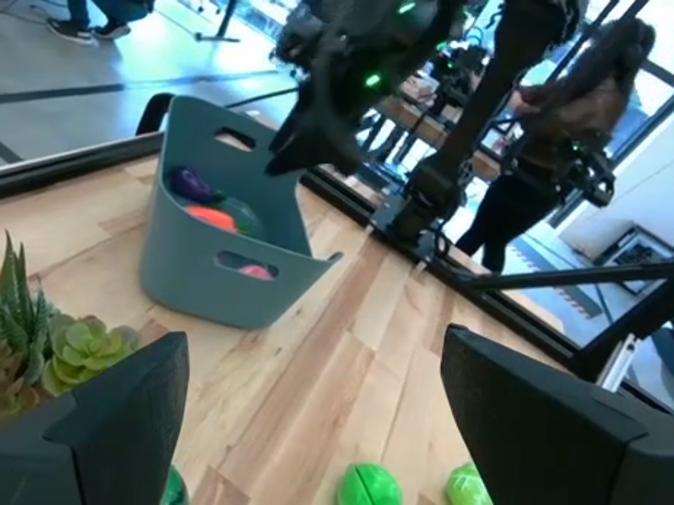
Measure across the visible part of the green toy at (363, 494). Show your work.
Actual size ≈ 4.9 cm
Endpoints: (337, 494), (400, 494)
Apparent size = 400 - 337 = 63 px
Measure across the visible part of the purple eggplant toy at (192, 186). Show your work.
Actual size ≈ 7.5 cm
Endpoints: (170, 175), (221, 201)
Apparent size = √((221 - 170)² + (201 - 175)²) = 57 px
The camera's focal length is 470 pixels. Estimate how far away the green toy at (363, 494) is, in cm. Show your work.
Distance from the camera = focal length · actual size / apparent size = 470 · 4.9 / 63 = 36.6 cm
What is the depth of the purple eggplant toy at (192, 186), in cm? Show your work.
Distance from the camera = focal length · actual size / apparent size = 470 · 7.5 / 57 = 61.8 cm
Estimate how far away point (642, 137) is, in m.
3.79
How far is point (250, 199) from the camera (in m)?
0.66
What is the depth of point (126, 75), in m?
3.14
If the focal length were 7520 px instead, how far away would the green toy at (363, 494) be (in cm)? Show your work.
Distance from the camera = focal length · actual size / apparent size = 7520 · 4.9 / 63 = 584.9 cm
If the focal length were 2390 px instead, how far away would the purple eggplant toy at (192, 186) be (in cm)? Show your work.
Distance from the camera = focal length · actual size / apparent size = 2390 · 7.5 / 57 = 314.5 cm
